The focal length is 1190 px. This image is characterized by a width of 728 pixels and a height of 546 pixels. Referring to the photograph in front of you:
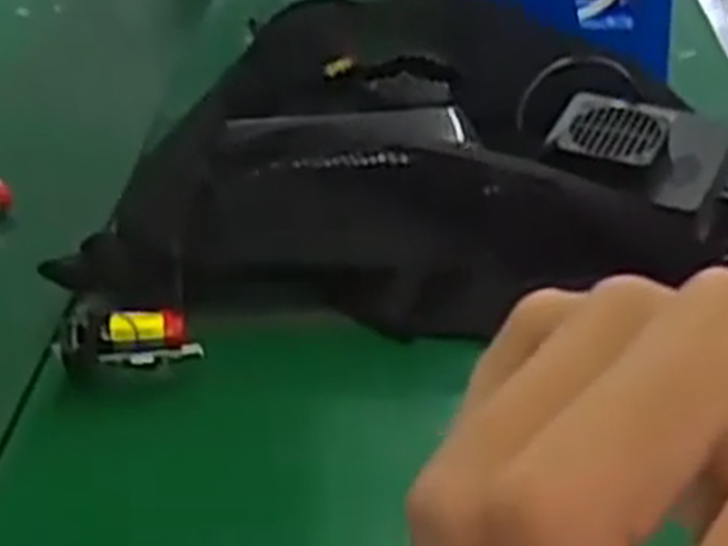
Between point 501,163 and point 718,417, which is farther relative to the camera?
point 501,163

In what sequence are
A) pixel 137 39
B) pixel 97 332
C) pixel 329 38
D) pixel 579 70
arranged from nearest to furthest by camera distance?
pixel 97 332, pixel 579 70, pixel 329 38, pixel 137 39

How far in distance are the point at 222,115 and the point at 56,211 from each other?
0.742 meters

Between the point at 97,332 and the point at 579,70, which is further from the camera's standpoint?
the point at 579,70

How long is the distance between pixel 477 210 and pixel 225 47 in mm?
514

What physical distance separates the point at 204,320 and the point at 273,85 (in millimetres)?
172

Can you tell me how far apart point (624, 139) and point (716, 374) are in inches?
13.78

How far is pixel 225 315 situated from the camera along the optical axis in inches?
19.46

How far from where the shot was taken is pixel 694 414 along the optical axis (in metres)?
0.155

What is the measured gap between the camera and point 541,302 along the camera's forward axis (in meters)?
0.197

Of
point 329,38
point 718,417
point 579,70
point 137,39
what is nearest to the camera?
point 718,417

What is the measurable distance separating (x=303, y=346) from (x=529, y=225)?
105 millimetres

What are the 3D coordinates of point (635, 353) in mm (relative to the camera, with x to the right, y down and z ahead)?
(39, 11, 166)

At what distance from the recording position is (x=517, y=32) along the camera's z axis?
572mm

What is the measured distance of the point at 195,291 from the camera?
1.615 feet

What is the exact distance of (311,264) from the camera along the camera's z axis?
0.499 m

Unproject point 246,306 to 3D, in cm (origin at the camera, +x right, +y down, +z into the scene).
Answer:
(-4.8, 1.4, 49.6)

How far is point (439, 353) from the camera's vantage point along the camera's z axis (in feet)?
1.599

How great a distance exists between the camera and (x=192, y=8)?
0.924 m

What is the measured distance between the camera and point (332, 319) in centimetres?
49.9

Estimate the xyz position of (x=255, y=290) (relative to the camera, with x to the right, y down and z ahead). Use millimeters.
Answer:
(-45, 7, 498)

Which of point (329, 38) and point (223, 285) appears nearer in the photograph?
point (223, 285)

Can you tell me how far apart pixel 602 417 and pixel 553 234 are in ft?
1.094
